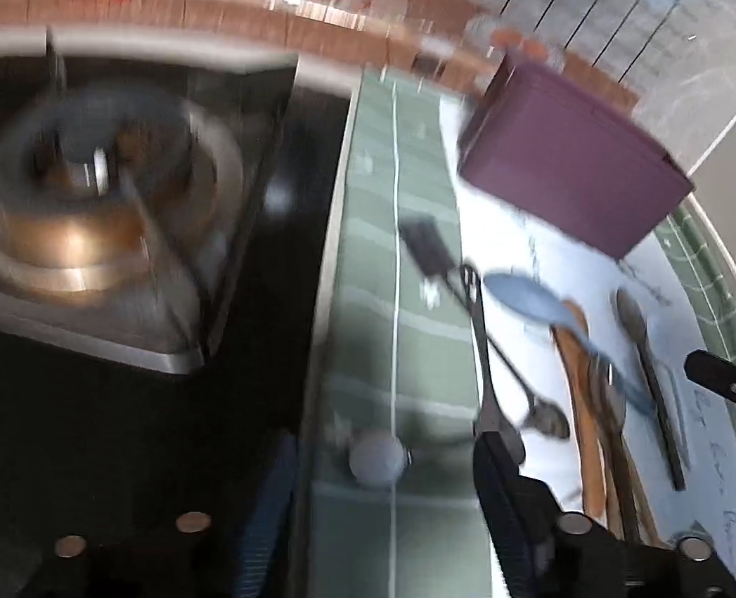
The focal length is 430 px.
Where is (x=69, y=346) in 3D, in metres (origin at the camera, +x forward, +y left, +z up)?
(0.151, 0.127, -0.018)

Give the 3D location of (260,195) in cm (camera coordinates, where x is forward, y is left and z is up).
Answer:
(23.9, 6.2, 6.0)

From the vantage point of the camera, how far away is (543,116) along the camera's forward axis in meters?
0.267

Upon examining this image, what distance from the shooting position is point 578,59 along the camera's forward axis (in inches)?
14.91

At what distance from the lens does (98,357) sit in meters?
0.154

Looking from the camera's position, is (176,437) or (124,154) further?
(124,154)

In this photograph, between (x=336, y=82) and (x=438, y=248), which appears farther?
(x=336, y=82)

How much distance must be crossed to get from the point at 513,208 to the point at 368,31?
9.03 inches

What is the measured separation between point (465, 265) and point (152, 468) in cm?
21.1

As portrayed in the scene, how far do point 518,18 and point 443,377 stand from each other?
1.229ft

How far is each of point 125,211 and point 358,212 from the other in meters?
0.134

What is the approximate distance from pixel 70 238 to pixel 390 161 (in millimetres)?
220

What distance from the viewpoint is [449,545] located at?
6.26 inches

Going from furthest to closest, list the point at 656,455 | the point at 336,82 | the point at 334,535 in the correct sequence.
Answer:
the point at 336,82 > the point at 656,455 > the point at 334,535

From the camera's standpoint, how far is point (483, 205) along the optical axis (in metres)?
0.320

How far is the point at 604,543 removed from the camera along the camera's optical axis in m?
0.063

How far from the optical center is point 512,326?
0.253 metres

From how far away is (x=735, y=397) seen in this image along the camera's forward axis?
16.2cm

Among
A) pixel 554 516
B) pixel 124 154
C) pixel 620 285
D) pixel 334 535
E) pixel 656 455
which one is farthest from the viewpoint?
pixel 620 285

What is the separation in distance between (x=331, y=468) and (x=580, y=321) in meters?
0.202

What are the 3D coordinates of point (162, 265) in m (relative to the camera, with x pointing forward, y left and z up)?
(0.187, 0.097, 0.017)

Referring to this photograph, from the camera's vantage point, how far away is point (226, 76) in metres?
0.223
